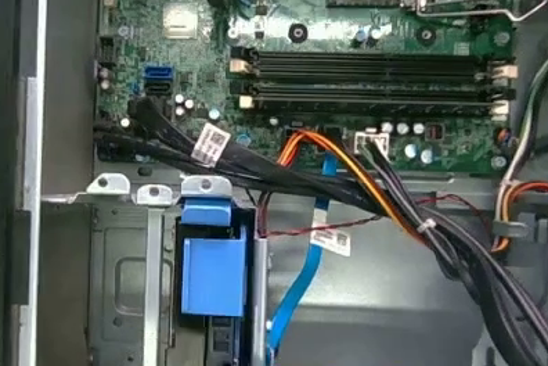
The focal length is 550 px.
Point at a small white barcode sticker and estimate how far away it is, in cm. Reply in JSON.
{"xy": [211, 144], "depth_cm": 25.9}
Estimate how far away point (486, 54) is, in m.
0.31
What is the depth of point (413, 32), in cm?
32.1
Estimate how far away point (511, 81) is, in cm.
31.8
